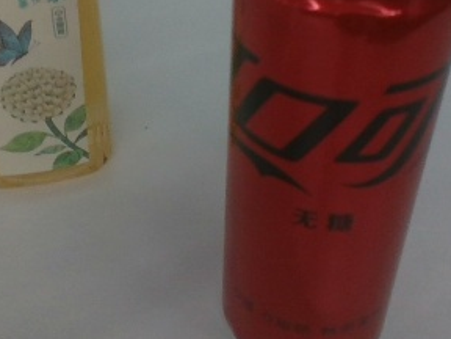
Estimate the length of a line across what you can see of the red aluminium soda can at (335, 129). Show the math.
True size: about 5.2 cm
Endpoints: (230, 125), (432, 133)
Size in pixels = sqrt((432 - 230)^2 + (133 - 125)^2) = 202 px
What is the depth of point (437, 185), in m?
0.312
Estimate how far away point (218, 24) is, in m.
0.416
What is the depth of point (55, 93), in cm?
27.4
